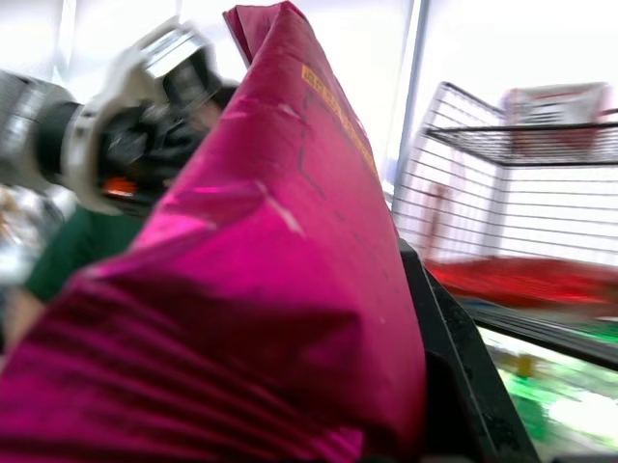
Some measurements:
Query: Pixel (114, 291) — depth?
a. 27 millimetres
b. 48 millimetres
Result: b
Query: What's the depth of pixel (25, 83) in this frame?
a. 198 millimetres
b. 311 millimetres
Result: a
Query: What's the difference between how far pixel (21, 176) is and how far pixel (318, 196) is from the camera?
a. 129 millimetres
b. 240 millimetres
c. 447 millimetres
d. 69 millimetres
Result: a
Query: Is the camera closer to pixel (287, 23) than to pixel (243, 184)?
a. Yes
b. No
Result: b
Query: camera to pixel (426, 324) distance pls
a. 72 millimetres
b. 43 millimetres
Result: a
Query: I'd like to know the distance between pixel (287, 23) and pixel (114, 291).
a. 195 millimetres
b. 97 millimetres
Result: b
